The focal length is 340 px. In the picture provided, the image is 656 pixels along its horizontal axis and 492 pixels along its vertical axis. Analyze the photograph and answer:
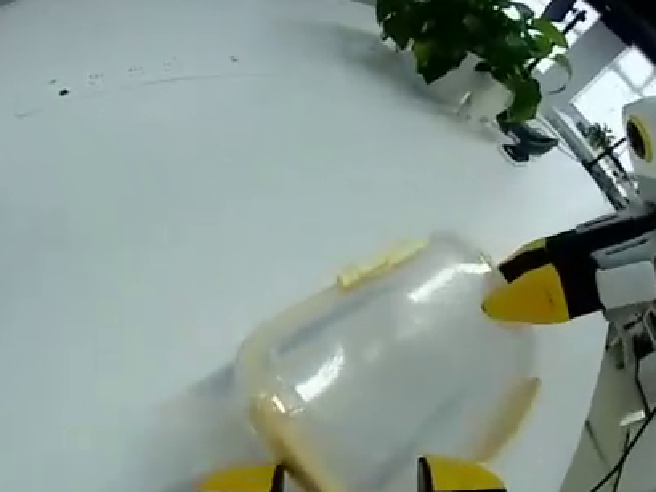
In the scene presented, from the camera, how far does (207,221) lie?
0.221m

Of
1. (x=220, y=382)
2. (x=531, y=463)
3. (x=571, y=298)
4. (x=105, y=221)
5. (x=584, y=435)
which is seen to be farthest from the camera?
(x=584, y=435)

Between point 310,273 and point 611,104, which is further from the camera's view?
point 611,104

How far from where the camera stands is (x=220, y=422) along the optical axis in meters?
0.153

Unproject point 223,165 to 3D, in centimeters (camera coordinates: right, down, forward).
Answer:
(-8.3, -6.5, 25.7)

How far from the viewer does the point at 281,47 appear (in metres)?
0.438

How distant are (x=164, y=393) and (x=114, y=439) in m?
0.038

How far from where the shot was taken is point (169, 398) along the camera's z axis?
0.149m

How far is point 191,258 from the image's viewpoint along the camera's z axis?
7.93 inches

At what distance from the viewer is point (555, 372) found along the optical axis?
0.950 feet

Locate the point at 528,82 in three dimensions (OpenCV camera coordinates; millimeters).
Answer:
(336, -308, 477)

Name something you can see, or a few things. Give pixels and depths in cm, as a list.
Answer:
- white pot [459, 85]: 54.6 cm
- big round white table [87, 234]: 17.9 cm

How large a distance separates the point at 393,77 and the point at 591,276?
1.678ft

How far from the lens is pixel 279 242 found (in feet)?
0.775

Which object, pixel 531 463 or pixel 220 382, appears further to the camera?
pixel 531 463

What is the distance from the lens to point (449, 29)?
446 mm

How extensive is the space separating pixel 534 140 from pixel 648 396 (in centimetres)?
348.9
